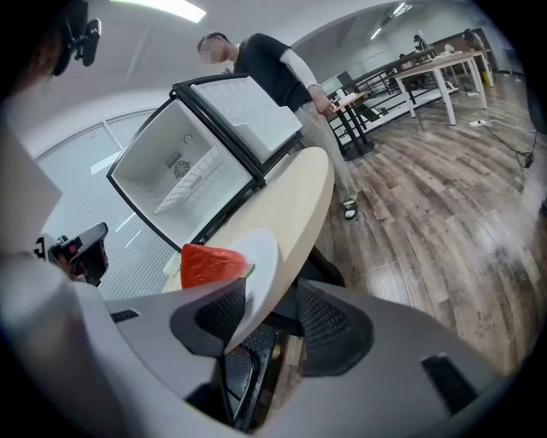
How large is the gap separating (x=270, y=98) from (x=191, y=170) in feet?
1.661

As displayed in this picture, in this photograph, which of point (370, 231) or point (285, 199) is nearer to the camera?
point (285, 199)

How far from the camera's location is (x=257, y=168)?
415mm

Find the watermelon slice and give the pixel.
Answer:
(209, 266)

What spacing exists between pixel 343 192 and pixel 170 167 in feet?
4.221

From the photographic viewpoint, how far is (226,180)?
61.8 cm

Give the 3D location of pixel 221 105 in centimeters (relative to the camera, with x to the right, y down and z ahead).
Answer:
(-18.1, -38.9, 34.7)

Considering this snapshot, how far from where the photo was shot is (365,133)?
185.8 cm

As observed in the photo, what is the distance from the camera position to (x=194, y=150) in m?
0.531

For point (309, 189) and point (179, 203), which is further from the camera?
point (179, 203)

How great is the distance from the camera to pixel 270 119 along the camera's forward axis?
471 mm

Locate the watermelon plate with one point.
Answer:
[261, 275]

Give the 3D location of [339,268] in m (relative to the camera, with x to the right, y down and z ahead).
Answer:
(0.458, 0.352, 0.803)

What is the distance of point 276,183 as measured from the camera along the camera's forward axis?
371mm

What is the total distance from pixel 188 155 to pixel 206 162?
167 millimetres

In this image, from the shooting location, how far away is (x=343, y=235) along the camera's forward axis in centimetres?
96.8

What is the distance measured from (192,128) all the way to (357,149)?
80.20 inches

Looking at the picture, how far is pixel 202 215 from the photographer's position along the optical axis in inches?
24.24

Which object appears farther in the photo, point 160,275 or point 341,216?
point 341,216
